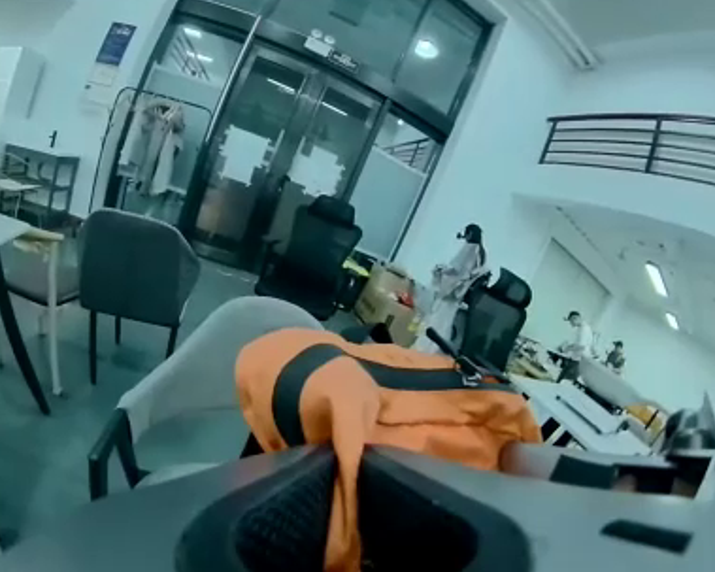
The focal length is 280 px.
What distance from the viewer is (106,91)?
1892 millimetres

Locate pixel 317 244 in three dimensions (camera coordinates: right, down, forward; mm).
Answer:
(-289, -308, 2079)

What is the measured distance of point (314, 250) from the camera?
6.813ft

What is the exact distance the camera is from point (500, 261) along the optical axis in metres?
3.90

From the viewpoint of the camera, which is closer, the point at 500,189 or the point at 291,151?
the point at 291,151

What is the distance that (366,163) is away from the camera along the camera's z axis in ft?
10.91

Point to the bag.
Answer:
(387, 399)

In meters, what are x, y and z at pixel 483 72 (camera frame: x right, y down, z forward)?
(1.641, -2.754, 3.094)

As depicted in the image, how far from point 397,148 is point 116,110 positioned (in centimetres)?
314.3

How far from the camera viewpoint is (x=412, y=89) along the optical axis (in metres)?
3.19

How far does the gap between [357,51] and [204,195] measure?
7.905 ft

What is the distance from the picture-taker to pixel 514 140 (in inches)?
133.44

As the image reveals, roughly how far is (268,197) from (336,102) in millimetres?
1338

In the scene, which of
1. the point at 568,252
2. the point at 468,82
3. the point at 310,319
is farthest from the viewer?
the point at 568,252

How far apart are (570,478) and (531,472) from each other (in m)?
0.02

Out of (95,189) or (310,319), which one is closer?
(310,319)

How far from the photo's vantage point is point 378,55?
9.630ft

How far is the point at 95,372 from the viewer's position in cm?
92.3
